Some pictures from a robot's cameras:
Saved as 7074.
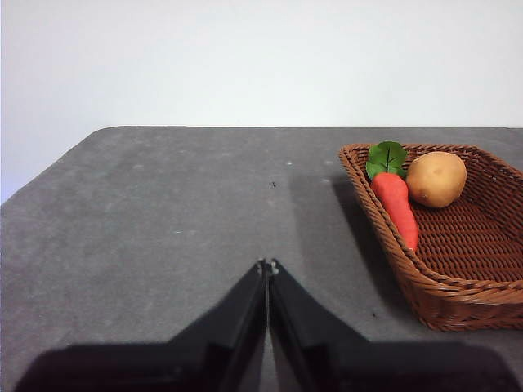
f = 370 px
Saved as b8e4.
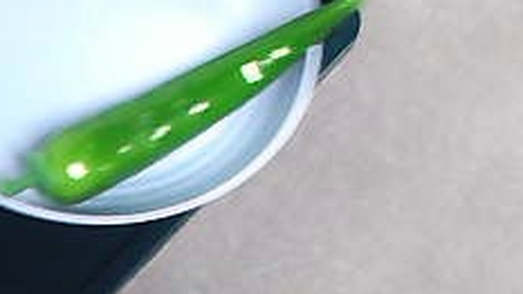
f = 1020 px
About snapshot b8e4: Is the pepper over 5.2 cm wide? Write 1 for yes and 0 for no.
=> 0
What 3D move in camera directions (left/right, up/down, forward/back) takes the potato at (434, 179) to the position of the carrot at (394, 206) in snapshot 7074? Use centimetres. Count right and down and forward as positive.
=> -5.3, +2.9, -2.6
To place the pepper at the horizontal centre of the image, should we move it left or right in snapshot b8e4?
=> right
